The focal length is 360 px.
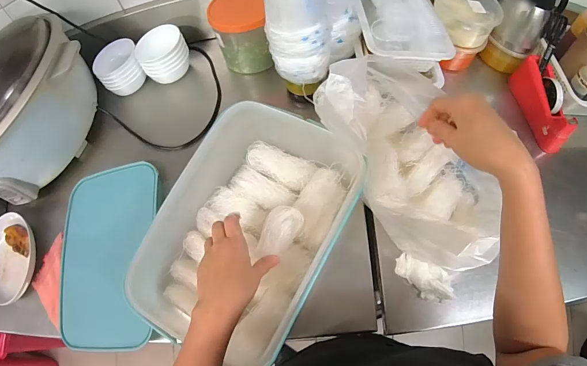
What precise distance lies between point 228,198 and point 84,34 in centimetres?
53.5

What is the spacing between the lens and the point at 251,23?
2.015 feet

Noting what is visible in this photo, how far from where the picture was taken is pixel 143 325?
500 millimetres

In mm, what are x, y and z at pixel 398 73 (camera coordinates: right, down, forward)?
(156, -172, 513)

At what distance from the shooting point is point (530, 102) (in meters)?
0.625

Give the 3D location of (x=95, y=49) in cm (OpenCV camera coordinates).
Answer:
(-44.8, -31.4, 67.2)

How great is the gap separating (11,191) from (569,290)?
1.162 meters

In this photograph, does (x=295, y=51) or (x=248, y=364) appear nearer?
(x=248, y=364)

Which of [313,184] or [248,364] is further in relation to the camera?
[313,184]

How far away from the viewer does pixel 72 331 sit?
51.9cm

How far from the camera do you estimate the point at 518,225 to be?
0.922 feet

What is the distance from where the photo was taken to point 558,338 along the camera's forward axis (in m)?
0.257

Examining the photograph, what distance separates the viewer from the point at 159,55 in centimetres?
67.9

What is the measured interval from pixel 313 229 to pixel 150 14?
630 mm

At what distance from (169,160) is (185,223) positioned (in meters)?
0.215

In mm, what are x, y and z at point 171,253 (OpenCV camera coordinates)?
(-189, 104, 517)

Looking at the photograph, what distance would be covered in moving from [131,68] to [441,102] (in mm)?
627

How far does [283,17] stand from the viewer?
480mm

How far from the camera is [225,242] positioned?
420 mm

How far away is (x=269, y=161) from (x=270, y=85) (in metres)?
0.250
